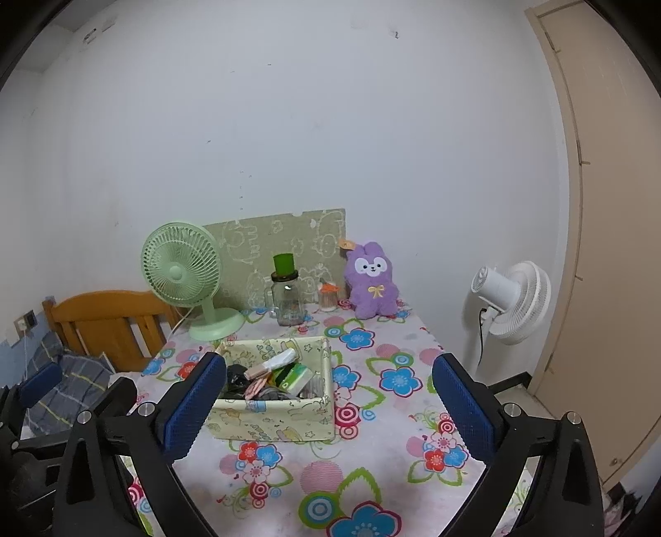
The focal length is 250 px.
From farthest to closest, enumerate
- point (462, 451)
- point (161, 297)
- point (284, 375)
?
point (161, 297) → point (284, 375) → point (462, 451)

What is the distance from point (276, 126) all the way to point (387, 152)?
1.107 ft

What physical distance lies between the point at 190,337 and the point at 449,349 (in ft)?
3.143

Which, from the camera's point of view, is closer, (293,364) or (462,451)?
(462,451)

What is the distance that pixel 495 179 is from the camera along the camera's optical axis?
725 millimetres

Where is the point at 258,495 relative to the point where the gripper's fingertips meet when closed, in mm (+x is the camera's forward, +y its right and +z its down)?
(112, -94, 245)

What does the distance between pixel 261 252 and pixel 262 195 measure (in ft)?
0.575

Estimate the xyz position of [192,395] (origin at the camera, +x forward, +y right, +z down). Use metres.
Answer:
(0.076, -0.049, 0.041)

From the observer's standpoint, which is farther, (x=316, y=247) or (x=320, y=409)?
(x=316, y=247)

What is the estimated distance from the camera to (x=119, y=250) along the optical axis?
68.9cm

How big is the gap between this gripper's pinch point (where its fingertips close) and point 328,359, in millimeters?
265

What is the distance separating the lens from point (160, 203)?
663mm

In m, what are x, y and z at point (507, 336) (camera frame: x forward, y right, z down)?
(0.655, 0.569, 0.170)

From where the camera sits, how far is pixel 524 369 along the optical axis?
1.098 metres

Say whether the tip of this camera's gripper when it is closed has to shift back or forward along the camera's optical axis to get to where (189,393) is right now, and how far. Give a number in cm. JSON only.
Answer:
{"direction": "back", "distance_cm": 5.3}

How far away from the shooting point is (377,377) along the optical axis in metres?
0.461

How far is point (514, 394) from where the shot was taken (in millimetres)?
1092

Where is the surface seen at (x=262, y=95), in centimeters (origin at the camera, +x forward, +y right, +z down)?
(58.6, -19.6, -55.5)

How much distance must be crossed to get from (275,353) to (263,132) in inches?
23.78

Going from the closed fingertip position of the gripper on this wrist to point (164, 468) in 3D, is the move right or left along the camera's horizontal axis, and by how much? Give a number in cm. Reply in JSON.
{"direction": "left", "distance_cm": 4.4}

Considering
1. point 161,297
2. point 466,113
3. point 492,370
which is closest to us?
point 161,297

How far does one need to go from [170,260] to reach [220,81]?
56.9 cm

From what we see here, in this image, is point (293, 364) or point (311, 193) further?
point (311, 193)

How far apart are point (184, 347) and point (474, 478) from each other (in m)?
0.703

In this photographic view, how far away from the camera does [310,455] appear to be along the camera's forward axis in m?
0.309

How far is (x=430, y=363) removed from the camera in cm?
47.8

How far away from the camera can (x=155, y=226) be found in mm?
686
